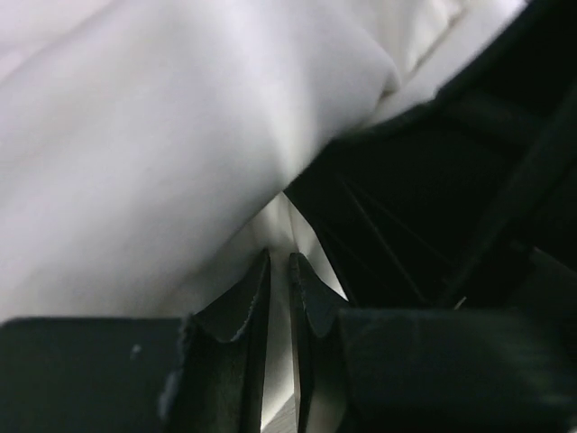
Depth estimate for the spot at pixel 293,167, please. Answer in cm. Roughly is fine.

12 cm

Depth estimate for the spot at pixel 41,196, please. Answer in cm. Roughly is fine.

9 cm

Depth estimate for the spot at pixel 327,212, please. Answer in cm. Roughly is fine.

11 cm

Depth estimate for the spot at pixel 263,159, please. Answer in cm. Roughly is fine.

11 cm

Depth estimate for the spot at pixel 211,143, please. Answer in cm. Roughly is fine.

11 cm

Depth estimate for the spot at pixel 277,180, please. Answer in cm. Roughly is fine.

12 cm

How far into the scene is the spot at pixel 404,235, counting from the camera? Answer in cm. Roughly is fine.

9 cm

